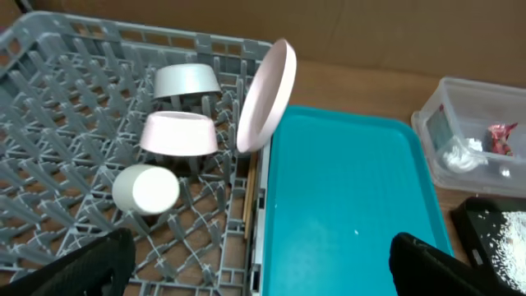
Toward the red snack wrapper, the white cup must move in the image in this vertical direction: up.
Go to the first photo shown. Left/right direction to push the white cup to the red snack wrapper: right.
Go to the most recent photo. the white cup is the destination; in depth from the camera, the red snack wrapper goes closer
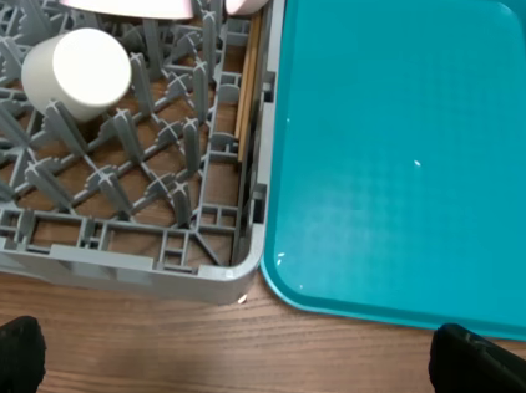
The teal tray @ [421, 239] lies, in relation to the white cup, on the right side of it in the image.
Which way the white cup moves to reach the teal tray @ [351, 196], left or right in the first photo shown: right.
